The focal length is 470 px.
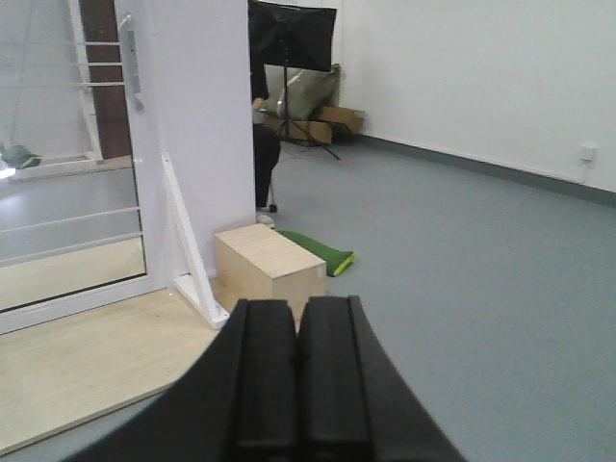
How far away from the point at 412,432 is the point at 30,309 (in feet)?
6.380

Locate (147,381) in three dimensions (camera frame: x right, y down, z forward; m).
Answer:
(-0.459, 0.527, 1.463)

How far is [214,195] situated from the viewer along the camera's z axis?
6.667ft

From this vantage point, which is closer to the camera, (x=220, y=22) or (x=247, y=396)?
(x=247, y=396)

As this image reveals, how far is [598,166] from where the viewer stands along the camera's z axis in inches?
118.06

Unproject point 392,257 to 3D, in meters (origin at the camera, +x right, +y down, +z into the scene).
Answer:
(0.467, 0.233, 2.335)

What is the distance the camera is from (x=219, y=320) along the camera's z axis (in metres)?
1.722

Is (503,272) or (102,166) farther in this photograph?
(503,272)

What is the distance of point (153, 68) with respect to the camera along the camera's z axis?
1752 mm

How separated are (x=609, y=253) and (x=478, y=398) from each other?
140.3 centimetres

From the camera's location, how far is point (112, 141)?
69.19 inches

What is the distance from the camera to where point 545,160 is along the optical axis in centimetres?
326.3

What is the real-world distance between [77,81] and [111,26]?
22.2 cm

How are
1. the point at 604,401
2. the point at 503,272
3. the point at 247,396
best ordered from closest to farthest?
the point at 247,396 < the point at 604,401 < the point at 503,272

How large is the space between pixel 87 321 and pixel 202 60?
1087 millimetres

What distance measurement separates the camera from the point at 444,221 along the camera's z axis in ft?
9.096

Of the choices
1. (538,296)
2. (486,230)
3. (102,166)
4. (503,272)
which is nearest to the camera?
(102,166)

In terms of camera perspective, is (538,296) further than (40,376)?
Yes

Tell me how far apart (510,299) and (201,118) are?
4.793 feet

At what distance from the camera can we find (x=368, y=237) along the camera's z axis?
8.436 ft

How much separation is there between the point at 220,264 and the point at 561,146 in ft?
8.037

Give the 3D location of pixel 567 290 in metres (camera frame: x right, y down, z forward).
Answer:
(1.148, 0.341, 2.031)

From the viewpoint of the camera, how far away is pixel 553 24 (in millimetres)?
3053
